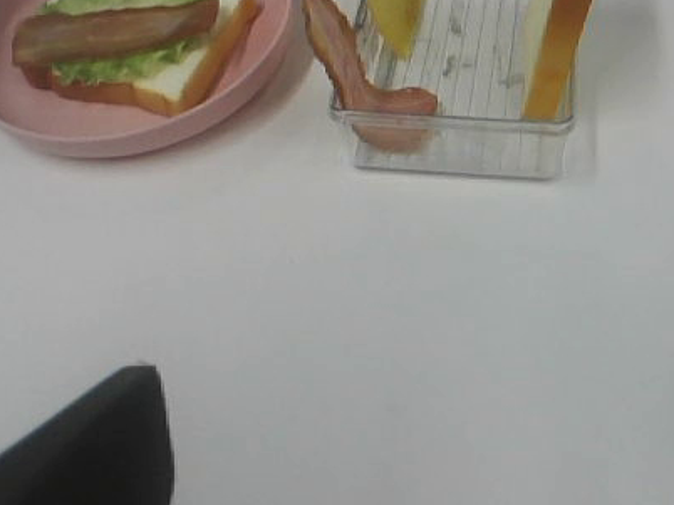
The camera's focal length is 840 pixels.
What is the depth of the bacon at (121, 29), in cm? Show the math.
Real size: about 12.4 cm
Endpoints: (12, 43), (215, 18)
Size in the image = sqrt((215 - 12)^2 + (43 - 18)^2) = 205 px
Depth = focal length * real size / size in the image = 840 * 12.4 / 205 = 50.8 cm
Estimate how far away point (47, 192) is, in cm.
48.1
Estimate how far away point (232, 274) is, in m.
0.440
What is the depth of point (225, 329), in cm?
41.9
